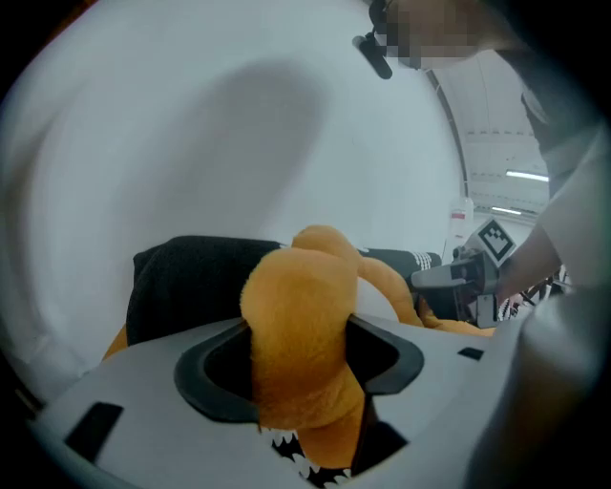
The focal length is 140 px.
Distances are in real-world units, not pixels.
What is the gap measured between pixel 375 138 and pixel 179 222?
525 millimetres

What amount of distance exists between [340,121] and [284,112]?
148 millimetres

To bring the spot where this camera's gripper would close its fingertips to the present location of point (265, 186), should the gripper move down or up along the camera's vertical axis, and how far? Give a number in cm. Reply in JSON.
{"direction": "up", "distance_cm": 15.2}

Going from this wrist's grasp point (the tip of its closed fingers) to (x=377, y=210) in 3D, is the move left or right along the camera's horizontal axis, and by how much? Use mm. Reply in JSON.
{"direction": "right", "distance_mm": 215}

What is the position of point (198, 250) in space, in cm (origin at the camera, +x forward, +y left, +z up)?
(16.0, 13.3, -0.7)

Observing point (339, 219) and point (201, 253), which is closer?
point (201, 253)

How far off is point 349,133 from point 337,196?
0.581ft

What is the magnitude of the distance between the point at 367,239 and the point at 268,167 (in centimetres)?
31.2

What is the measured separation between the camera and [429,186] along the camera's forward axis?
2.139ft

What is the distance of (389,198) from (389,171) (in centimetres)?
9.0

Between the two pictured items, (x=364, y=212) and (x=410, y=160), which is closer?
(x=364, y=212)

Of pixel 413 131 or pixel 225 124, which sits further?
pixel 413 131

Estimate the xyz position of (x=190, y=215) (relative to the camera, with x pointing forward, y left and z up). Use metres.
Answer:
(0.178, 0.164, 0.044)

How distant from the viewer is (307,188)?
26.8 cm

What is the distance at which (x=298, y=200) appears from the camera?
262mm

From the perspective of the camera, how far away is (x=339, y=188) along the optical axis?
0.308 metres

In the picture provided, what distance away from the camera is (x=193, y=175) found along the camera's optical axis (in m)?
0.169

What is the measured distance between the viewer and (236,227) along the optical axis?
0.216 m

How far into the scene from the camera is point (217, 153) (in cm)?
17.9

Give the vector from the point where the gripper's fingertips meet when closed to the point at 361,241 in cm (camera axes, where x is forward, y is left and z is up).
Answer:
(26.4, -15.1, 6.5)

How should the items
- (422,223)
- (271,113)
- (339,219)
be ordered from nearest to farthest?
(271,113)
(339,219)
(422,223)

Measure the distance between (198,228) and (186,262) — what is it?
0.208ft

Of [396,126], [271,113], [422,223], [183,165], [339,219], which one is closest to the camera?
[183,165]

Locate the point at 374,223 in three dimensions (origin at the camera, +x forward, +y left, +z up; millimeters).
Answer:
(397, -212, 63)

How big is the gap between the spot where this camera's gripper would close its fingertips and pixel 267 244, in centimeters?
13.8

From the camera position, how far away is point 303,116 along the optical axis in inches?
9.20

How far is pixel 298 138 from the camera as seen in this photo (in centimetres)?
24.0
